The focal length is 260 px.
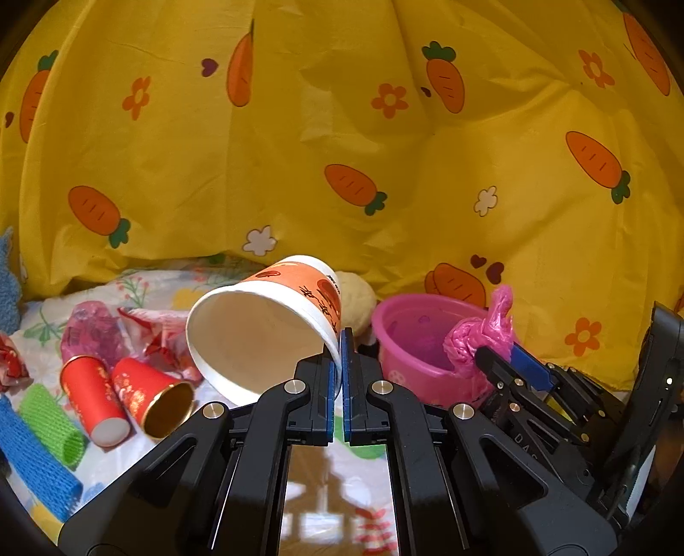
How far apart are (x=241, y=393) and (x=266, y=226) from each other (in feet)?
1.198

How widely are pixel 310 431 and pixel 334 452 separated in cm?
21.0

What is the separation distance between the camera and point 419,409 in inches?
2.56

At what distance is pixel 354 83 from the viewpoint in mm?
429

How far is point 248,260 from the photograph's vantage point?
20.90 inches

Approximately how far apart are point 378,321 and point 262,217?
26.0cm

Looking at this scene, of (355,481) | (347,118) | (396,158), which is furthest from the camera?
(396,158)

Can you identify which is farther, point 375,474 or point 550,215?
point 550,215

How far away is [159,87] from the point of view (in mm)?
257

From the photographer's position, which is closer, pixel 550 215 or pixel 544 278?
pixel 550 215

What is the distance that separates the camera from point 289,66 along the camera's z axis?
1.300ft

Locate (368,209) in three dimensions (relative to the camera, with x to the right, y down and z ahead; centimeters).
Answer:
(7.2, -14.9, 60.3)

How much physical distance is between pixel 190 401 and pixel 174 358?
2.00 inches

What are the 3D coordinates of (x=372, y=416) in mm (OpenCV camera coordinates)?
(10, 42, 68)

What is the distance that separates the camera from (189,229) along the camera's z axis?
15.33 inches

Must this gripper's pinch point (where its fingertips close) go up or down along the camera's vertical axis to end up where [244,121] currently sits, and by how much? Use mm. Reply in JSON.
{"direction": "up", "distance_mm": 263}

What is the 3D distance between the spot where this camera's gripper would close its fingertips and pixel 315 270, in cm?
3.9

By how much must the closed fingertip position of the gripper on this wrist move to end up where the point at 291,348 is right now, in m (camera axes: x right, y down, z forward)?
(-0.026, 0.007, 0.007)

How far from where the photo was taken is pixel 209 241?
41.6cm

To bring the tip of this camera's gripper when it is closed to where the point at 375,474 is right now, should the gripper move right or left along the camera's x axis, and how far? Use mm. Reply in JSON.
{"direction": "right", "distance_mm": 37}

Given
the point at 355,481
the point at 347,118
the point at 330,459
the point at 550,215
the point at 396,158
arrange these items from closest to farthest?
1. the point at 355,481
2. the point at 330,459
3. the point at 550,215
4. the point at 347,118
5. the point at 396,158

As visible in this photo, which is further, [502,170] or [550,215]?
[502,170]

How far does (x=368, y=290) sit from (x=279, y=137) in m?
0.352

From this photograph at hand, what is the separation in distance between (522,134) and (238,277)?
64.0cm

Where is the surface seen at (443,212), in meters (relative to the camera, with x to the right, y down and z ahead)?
(0.241, -0.137, 0.551)

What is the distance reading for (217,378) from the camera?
116 mm

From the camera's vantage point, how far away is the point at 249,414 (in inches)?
2.77
